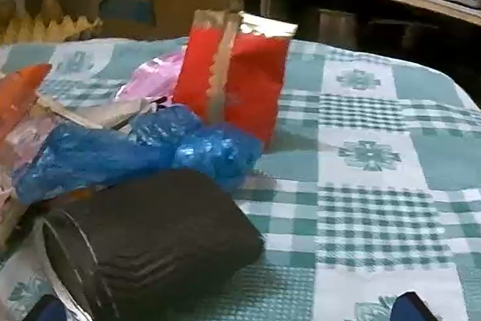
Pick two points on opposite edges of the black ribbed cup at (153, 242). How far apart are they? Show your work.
Real span ~ 5.6 cm
Endpoints: (135, 178), (172, 308)
Span in the image = sqrt((172 - 135)**2 + (308 - 178)**2) = 135 px
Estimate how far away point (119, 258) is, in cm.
13.3
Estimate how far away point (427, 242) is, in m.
0.204
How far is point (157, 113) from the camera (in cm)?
22.7
